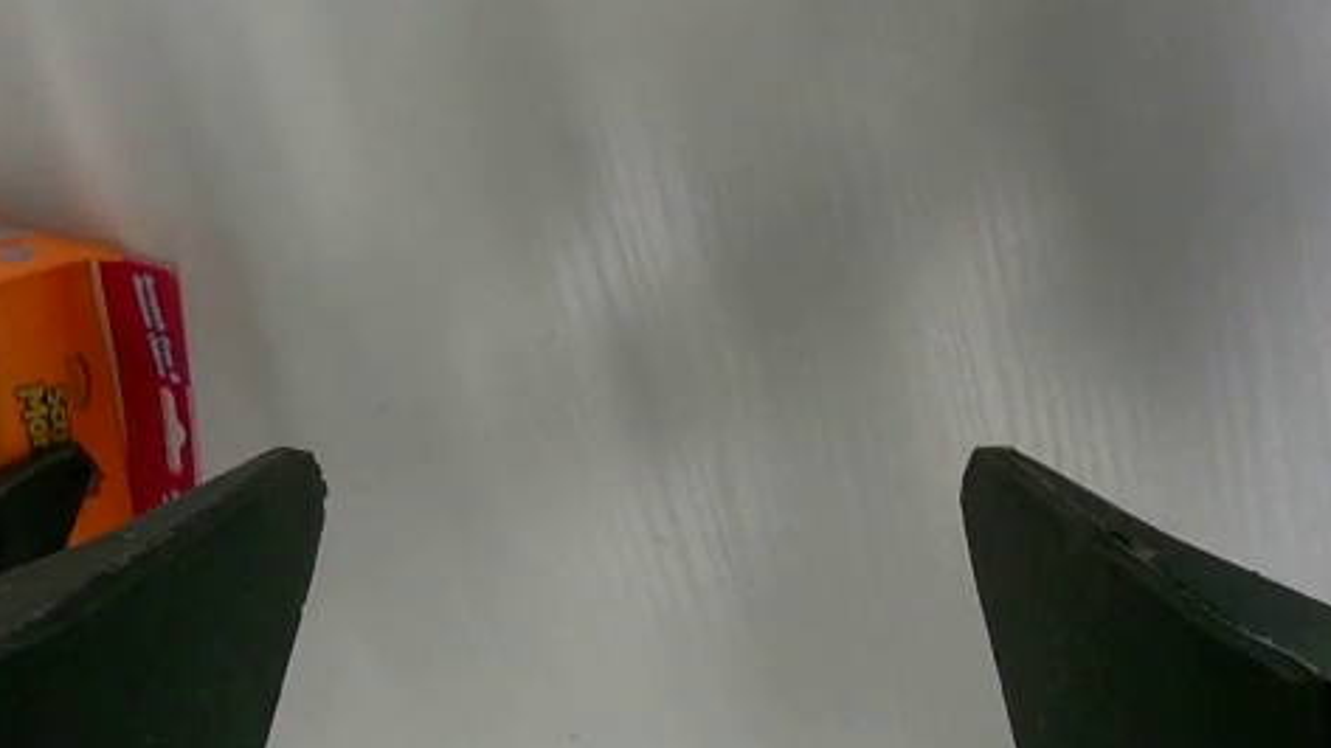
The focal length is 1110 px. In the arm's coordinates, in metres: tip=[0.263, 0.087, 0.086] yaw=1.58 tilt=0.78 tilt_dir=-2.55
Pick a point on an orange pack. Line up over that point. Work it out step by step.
Orange pack: pixel (9, 341)
Where the gripper would land: (820, 343)
Offset right in the image ≈ -0.199 m
Offset up in the image ≈ -0.018 m
Image right, in the arm's axes = (cos(yaw), sin(yaw)) = (cos(1.58), sin(1.58)) = (-0.009, 1.000)
Image up, in the arm's axes = (-sin(yaw), cos(yaw)) = (-1.000, -0.009)
Move = offset right × image right + offset up × image up = -0.199 × (-0.009, 1.000) + (-0.018) × (-1.000, -0.009) = (0.020, -0.199) m
Goal = tip + move = (0.263, 0.087) + (0.020, -0.199) = (0.283, -0.112) m
Length of the move = √(0.020² + (-0.199)²) = 0.200 m
Lined up before the move (within 0.02 m)? 0.200 ≥ 0.02, so no
